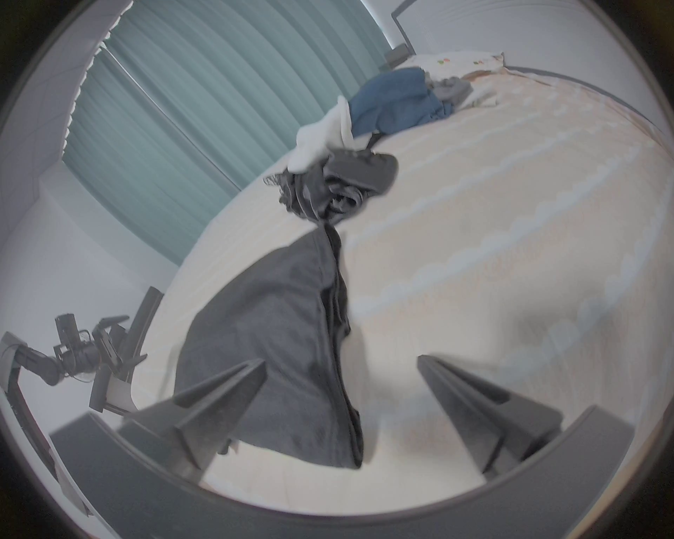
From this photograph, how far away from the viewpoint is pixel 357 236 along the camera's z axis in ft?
0.622

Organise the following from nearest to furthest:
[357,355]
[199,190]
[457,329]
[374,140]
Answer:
[457,329]
[357,355]
[374,140]
[199,190]

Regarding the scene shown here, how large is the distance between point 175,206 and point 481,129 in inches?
93.34

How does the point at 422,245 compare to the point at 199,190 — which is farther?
the point at 199,190

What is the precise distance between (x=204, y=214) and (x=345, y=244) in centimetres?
208.1

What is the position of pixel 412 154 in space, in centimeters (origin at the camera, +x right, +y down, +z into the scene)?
(11.2, -16.9, 22.8)

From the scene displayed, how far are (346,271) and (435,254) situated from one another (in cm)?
8.0

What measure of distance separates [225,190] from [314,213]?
1.744m

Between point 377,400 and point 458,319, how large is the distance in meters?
0.069

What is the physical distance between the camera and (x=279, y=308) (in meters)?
0.166

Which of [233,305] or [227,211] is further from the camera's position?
[227,211]

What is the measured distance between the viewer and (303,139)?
285 mm

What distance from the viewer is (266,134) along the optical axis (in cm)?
118.9

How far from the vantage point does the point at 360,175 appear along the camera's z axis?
20.4 centimetres

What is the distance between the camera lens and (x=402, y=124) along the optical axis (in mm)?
283

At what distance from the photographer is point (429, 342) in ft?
0.323

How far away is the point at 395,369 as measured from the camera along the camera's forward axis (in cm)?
10.0

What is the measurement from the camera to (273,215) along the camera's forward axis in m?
0.391

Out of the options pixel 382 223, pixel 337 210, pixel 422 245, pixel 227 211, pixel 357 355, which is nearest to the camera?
pixel 357 355

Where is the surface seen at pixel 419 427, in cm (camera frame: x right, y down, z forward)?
(4.5, 8.5, 7.3)

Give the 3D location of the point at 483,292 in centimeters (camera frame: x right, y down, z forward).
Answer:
(9.2, 1.4, 9.4)

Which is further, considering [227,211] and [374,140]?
[227,211]

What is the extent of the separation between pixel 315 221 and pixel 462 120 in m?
0.311
